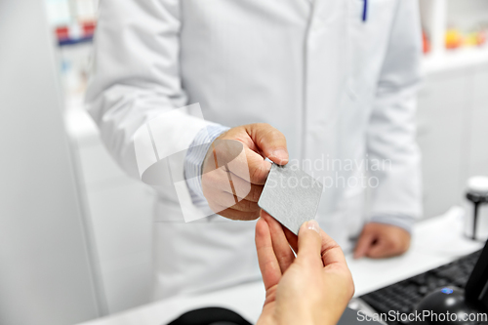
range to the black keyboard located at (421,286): 1287 mm.
